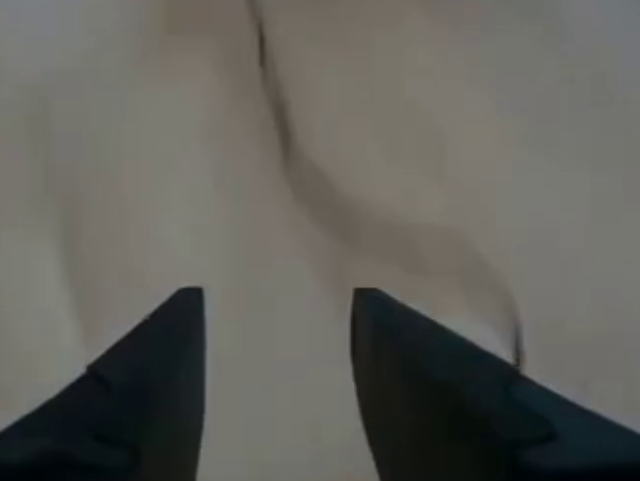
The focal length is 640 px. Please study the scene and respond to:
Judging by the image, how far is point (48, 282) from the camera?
226 mm

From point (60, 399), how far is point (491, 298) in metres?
0.166

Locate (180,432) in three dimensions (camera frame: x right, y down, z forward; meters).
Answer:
(-0.017, 0.023, 0.077)

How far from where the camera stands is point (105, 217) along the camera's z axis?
233 mm

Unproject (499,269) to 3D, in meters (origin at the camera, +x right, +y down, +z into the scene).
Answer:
(0.055, 0.009, 0.213)

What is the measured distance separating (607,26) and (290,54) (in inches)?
4.45

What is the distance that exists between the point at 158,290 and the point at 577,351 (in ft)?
0.437

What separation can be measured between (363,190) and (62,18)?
0.159 m

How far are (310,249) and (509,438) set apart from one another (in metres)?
0.160

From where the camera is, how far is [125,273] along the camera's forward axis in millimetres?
224

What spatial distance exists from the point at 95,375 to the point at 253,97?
188 millimetres

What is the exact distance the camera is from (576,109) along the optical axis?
23.0cm

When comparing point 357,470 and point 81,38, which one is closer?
point 357,470

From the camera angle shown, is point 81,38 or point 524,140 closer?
point 524,140

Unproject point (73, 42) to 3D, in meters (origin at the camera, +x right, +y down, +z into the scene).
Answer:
(-0.108, -0.087, 0.263)

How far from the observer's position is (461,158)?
22.8 cm

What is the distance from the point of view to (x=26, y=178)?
24.2cm

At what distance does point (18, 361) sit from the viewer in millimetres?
215

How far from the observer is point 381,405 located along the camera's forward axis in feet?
0.304

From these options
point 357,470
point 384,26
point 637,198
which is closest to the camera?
point 357,470

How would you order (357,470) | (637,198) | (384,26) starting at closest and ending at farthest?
(357,470)
(637,198)
(384,26)

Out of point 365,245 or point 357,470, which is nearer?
point 357,470

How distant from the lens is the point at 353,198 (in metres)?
0.226
